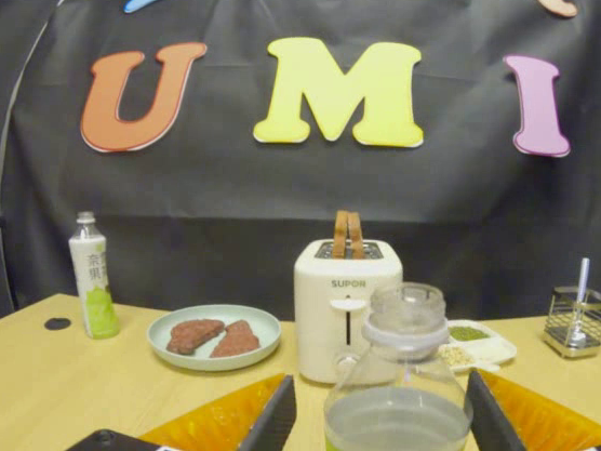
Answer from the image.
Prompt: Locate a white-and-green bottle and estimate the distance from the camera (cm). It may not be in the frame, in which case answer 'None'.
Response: (92,279), 44 cm

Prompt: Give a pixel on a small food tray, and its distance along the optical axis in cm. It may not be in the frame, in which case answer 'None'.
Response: (481,342), 43 cm

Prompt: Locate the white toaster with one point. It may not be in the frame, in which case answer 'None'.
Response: (345,305)

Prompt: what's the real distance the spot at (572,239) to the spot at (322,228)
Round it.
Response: about 57 cm

